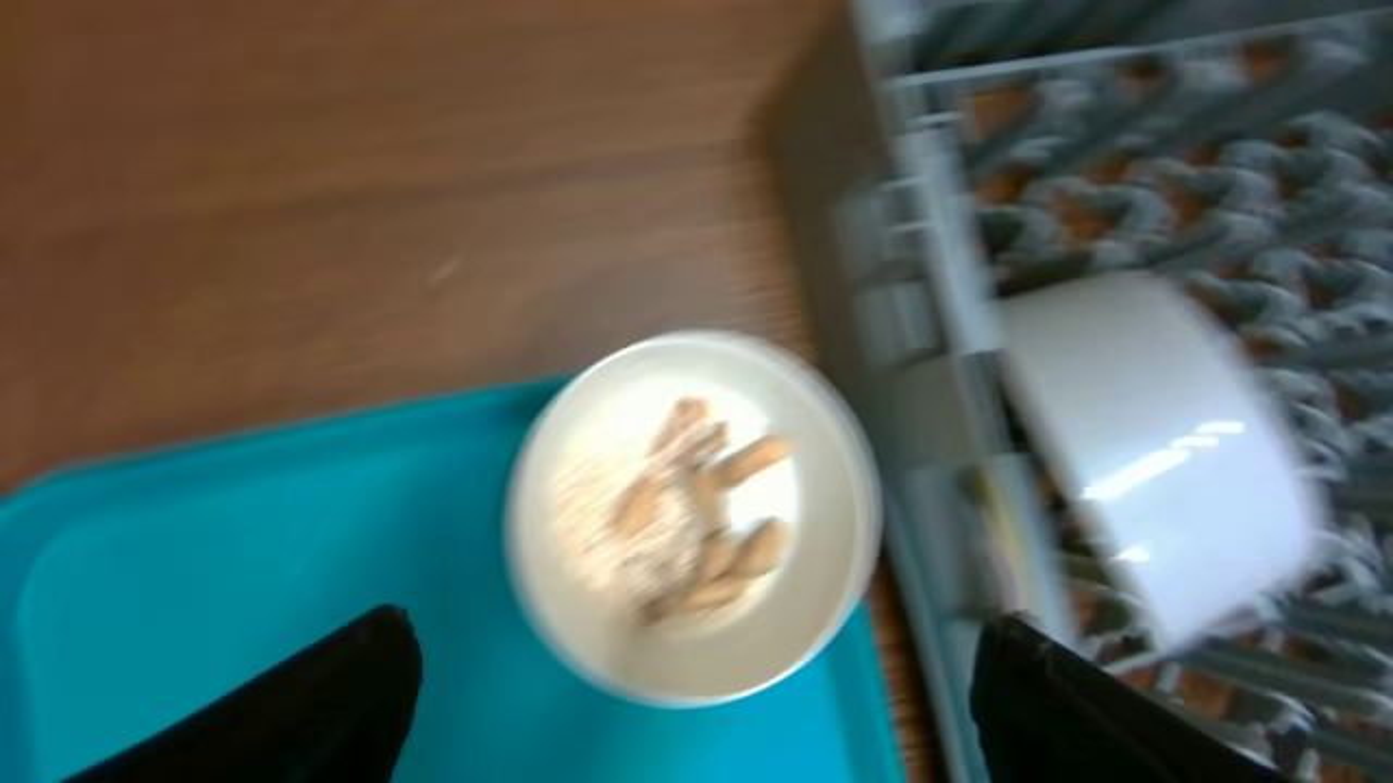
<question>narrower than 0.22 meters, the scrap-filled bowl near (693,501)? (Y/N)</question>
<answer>Y.</answer>
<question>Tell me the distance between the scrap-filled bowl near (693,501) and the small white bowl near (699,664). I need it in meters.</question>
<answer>Roughly 0.058 meters.</answer>
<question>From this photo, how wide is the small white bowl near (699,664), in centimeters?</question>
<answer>Roughly 12.3 centimeters.</answer>
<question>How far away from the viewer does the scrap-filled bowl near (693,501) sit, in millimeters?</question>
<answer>Roughly 268 millimeters.</answer>
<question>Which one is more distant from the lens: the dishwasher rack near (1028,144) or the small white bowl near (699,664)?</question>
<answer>The dishwasher rack.</answer>
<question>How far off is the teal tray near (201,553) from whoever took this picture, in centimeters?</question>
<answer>Roughly 24.8 centimeters.</answer>
